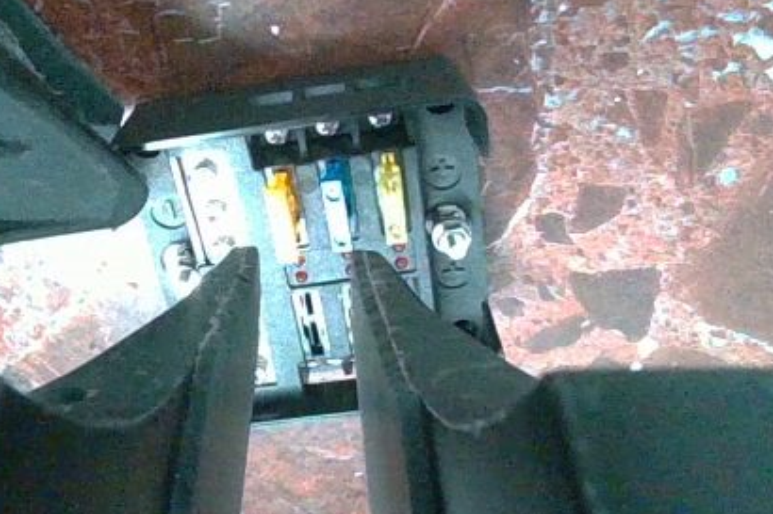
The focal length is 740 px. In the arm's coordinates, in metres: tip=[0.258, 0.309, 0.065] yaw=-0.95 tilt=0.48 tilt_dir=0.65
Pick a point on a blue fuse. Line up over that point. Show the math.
Blue fuse: pixel (336, 176)
Going straight down, the gripper lands at: (287, 208)
Offset right in the image ≈ 0.011 m
Offset up in the image ≈ 0.008 m
Image right, in the arm's axes = (cos(yaw), sin(yaw)) = (cos(-0.95), sin(-0.95)) = (0.582, -0.813)
Image up, in the arm's axes = (-sin(yaw), cos(yaw)) = (0.813, 0.582)
Move = offset right × image right + offset up × image up = 0.011 × (0.582, -0.813) + 0.008 × (0.813, 0.582) = (0.013, -0.004) m
Target = tip + move = (0.258, 0.309) + (0.013, -0.004) = (0.271, 0.305) m
Length of the move = √(0.013² + (-0.004)²) = 0.014 m
Lined up already (within 0.02 m)? 0.014 < 0.02, so yes
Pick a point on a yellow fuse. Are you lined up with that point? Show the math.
Yellow fuse: pixel (391, 189)
Going straight down, the gripper lands at: (287, 208)
Offset right in the image ≈ 0.024 m
Offset up in the image ≈ 0.006 m
Image right, in the arm's axes = (cos(yaw), sin(yaw)) = (cos(-0.95), sin(-0.95)) = (0.582, -0.813)
Image up, in the arm's axes = (-sin(yaw), cos(yaw)) = (0.813, 0.582)
Move = offset right × image right + offset up × image up = 0.024 × (0.582, -0.813) + 0.006 × (0.813, 0.582) = (0.019, -0.016) m
Target = tip + move = (0.258, 0.309) + (0.019, -0.016) = (0.277, 0.293) m
Length of the move = √(0.019² + (-0.016)²) = 0.025 m
Lined up (within 0.02 m)? 0.025 ≥ 0.02, so no
